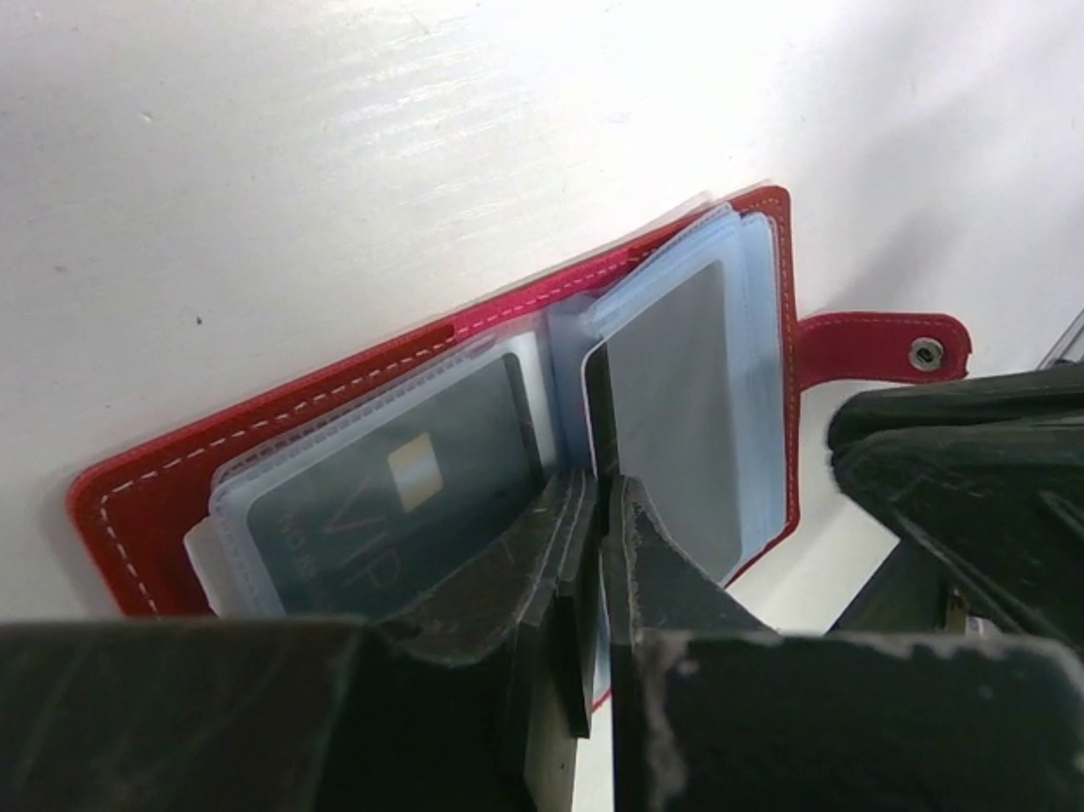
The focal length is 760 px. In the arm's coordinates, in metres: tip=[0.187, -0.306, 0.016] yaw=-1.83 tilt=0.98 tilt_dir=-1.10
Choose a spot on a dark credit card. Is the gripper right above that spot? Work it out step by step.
Dark credit card: pixel (385, 499)
Going straight down, the gripper lands at: (572, 474)
Error right in the image ≈ -0.046 m
Error up in the image ≈ 0.013 m (measured in the arm's xy plane; from this camera angle, the point appears below the landing spot)
Image right, in the arm's axes = (cos(yaw), sin(yaw)) = (cos(-1.83), sin(-1.83)) = (-0.256, -0.967)
Image up, in the arm's axes = (-sin(yaw), cos(yaw)) = (0.967, -0.256)
Move = error right × image right + error up × image up = -0.046 × (-0.256, -0.967) + 0.013 × (0.967, -0.256) = (0.024, 0.041) m
Target = tip + move = (0.187, -0.306) + (0.024, 0.041) = (0.211, -0.265) m
Distance to move = √(0.024² + 0.041²) = 0.048 m
Lined up (within 0.02 m)? 0.048 ≥ 0.02, so no
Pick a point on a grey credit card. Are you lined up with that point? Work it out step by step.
Grey credit card: pixel (672, 412)
Going straight down, the gripper lands at: (572, 474)
Error right in the image ≈ 0.025 m
Error up in the image ≈ 0.010 m
Image right, in the arm's axes = (cos(yaw), sin(yaw)) = (cos(-1.83), sin(-1.83)) = (-0.256, -0.967)
Image up, in the arm's axes = (-sin(yaw), cos(yaw)) = (0.967, -0.256)
Move = error right × image right + error up × image up = 0.025 × (-0.256, -0.967) + 0.010 × (0.967, -0.256) = (0.003, -0.027) m
Target = tip + move = (0.187, -0.306) + (0.003, -0.027) = (0.190, -0.333) m
Distance to move = √(0.003² + (-0.027)²) = 0.027 m
Lined up (within 0.02 m)? 0.027 ≥ 0.02, so no
